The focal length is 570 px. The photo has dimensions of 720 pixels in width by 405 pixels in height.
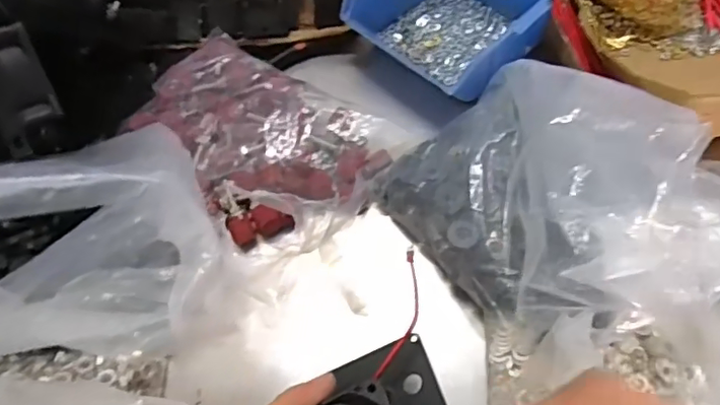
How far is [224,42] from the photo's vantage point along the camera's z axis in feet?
1.498

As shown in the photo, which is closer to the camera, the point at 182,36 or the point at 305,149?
the point at 305,149

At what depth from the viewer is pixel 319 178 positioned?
0.400m

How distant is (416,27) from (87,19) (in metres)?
0.246

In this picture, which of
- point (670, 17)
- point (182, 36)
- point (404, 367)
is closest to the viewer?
point (404, 367)

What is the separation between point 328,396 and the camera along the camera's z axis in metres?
0.302

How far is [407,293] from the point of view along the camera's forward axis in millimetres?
479

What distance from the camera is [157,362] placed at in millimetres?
356

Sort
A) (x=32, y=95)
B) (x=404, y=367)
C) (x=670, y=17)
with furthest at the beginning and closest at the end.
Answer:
(x=670, y=17) > (x=32, y=95) > (x=404, y=367)

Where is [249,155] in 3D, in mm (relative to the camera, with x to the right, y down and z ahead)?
(-74, -33, 403)

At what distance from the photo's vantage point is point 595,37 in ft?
1.451

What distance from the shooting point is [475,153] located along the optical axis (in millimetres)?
360

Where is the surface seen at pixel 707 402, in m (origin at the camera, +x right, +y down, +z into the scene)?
(0.196, 0.113, 0.309)

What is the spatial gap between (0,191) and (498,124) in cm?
26.8

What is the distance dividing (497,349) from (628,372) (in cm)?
7.7

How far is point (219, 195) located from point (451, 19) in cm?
24.6

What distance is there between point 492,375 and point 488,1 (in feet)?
1.042

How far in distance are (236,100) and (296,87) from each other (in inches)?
1.71

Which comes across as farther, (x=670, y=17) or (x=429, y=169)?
(x=670, y=17)

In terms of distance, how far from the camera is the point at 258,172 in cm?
39.1

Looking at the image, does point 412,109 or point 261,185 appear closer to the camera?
point 261,185

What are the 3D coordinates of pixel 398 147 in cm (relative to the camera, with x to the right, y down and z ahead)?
(2.8, -3.9, 40.5)

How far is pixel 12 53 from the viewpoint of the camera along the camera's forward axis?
1.169ft
